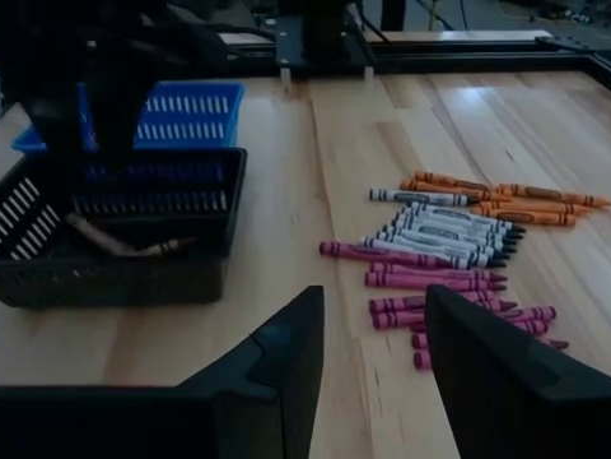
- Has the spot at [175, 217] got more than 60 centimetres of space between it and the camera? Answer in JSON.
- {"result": false}
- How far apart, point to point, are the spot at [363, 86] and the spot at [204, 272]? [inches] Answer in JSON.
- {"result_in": 14.5}
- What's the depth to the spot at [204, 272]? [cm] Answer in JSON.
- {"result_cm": 23.4}
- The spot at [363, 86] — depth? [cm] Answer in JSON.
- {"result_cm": 51.3}
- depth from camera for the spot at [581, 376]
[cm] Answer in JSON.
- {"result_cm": 5.8}
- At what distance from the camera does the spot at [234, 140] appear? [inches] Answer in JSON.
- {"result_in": 14.4}
